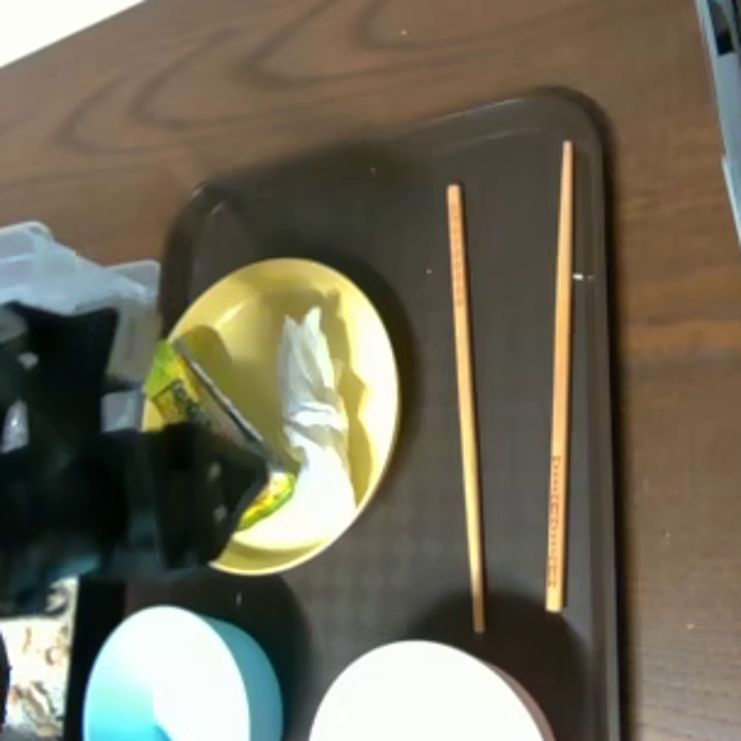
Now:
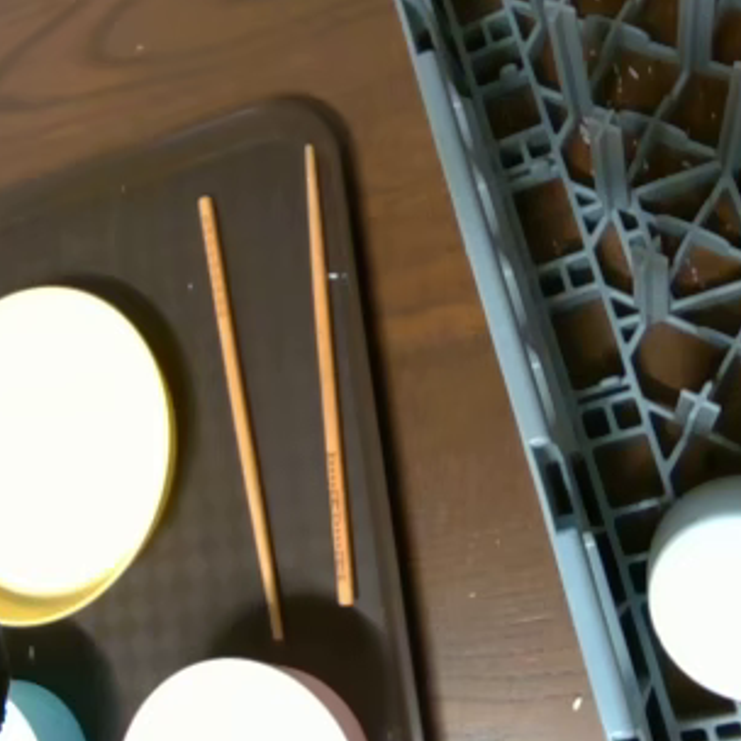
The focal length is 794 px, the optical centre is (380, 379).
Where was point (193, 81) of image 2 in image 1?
[455, 69]
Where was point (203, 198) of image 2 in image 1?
[452, 186]
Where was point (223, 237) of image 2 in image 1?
[468, 226]
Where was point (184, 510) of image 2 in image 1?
[399, 489]
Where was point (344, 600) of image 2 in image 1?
[552, 607]
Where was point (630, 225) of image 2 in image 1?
out of view
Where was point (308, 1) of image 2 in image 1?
out of view
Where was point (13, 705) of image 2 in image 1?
[224, 645]
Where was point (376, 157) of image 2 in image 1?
[639, 158]
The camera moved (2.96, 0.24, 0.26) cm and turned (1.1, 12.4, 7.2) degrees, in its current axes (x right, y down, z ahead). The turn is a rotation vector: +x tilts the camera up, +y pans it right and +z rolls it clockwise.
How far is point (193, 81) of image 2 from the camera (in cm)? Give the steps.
In image 1: (455, 69)
Lens distortion: small
Corrected for the turn = (455, 69) rotated by (-1.1, -12.4, -7.2) degrees = (244, 88)
Shift in x = 244 − 193 = 51 px
Pixels from centre = 244 − 380 = -136 px
Depth = (focal length × move right − pixels from centre × move ahead) ÷ shift = (794 × 2.96 − (-136) × 0.26) ÷ 51 = (2350.24 − (-35.36)) ÷ 51 = 2385.6 ÷ 51 = 46.8 cm
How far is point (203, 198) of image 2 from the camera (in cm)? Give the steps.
In image 1: (452, 186)
Lens distortion: small
Corrected for the turn = (452, 186) rotated by (-1.1, -12.4, -7.2) degrees = (256, 204)
Shift in x = 256 − 203 = 53 px
Pixels from centre = 256 − 380 = -124 px
Depth = (focal length × move right − pixels from centre × move ahead) ÷ shift = (794 × 2.96 − (-124) × 0.26) ÷ 53 = (2350.24 − (-32.24)) ÷ 53 = 2382.48 ÷ 53 = 45.0 cm
